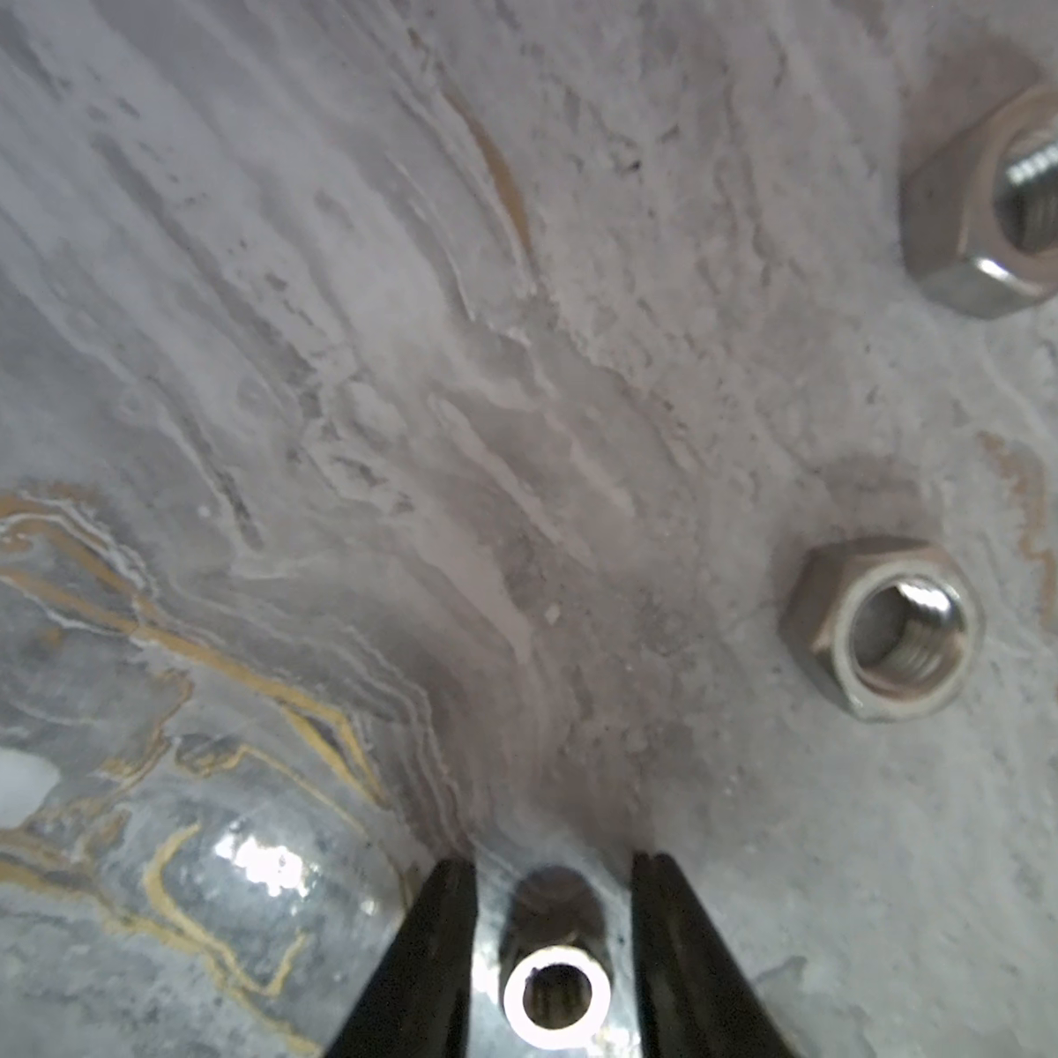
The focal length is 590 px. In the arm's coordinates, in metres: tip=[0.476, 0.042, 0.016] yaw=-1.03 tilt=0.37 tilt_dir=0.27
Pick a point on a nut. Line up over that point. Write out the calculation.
Nut: pixel (1017, 196)
Where the gripper would land: (552, 870)
Error right in the image ~ 0.069 m
Error up in the image ~ 0.098 m
Image right, in the arm's axes = (cos(yaw), sin(yaw)) = (cos(-1.03), sin(-1.03)) = (0.515, -0.857)
Image up, in the arm's axes = (-sin(yaw), cos(yaw)) = (0.857, 0.515)
Move = error right * image right + error up * image up = 0.069 * (0.515, -0.857) + 0.098 * (0.857, 0.515) = (0.120, -0.009) m
Goal = tip + move = (0.476, 0.042) + (0.120, -0.009) = (0.596, 0.033) m
Distance to move = sqrt(0.120**2 + (-0.009)**2) = 0.120 m
Lined up to begin with (within 0.02 m)? 0.120 >= 0.02, so no
